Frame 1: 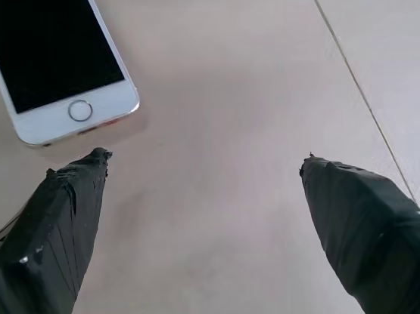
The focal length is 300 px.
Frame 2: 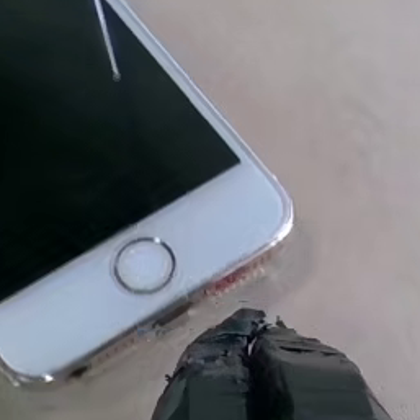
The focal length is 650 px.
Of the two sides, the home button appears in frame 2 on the left.
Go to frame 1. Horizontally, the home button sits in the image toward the left.
